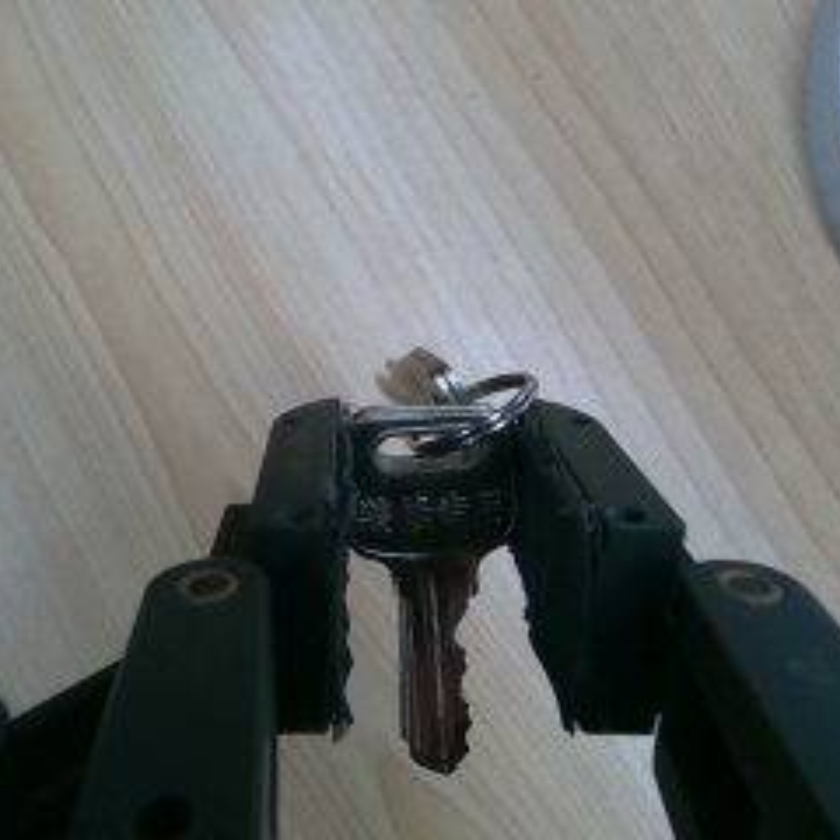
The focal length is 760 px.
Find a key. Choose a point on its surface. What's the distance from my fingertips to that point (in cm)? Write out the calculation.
Where the fingertips would meet: pixel (426, 463), depth ≈ 11.2 cm
Key: pixel (435, 516), depth ≈ 10.0 cm
Ahead = object depth - fingertip depth = 10.0 - 11.2 = -1.2 cm
Right of the fingertips ≈ 0.0 cm
Down from the fingertips ≈ 0.6 cm
Total distance = sqrt(ahead^2 + right^2 + down^2) = sqrt((-1.2)^2 + 0.0^2 + 0.6^2) = 1.3 cm
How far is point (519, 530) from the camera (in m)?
0.098
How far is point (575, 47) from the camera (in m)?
0.206
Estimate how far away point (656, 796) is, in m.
0.182
